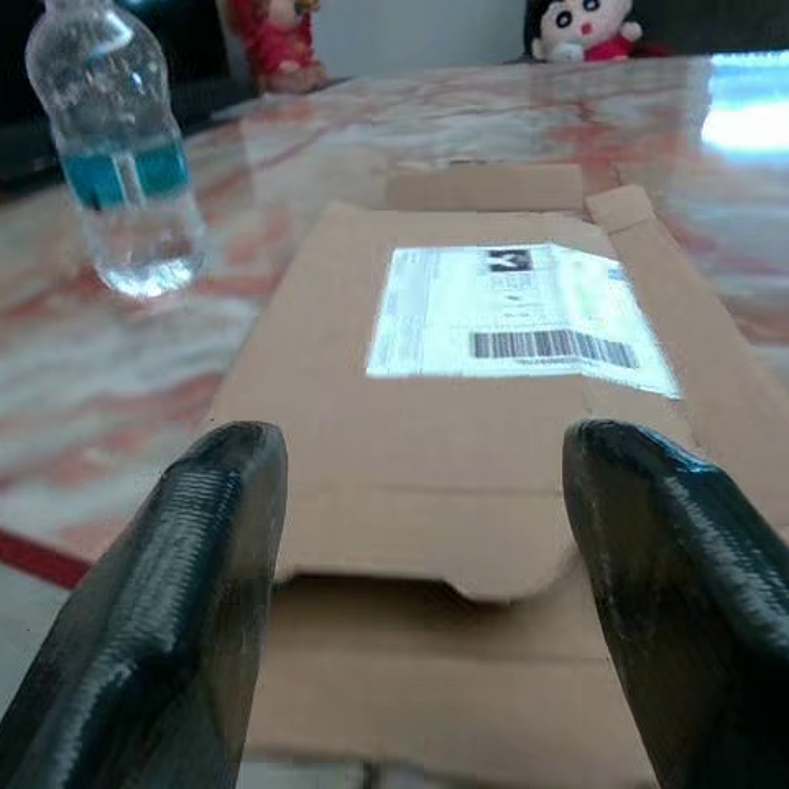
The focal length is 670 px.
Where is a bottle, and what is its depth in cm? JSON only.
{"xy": [115, 158], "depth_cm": 27.8}
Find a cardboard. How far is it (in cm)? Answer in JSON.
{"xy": [503, 426], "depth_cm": 16.8}
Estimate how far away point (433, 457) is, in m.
0.159
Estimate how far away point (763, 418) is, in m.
0.179
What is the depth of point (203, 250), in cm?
32.8
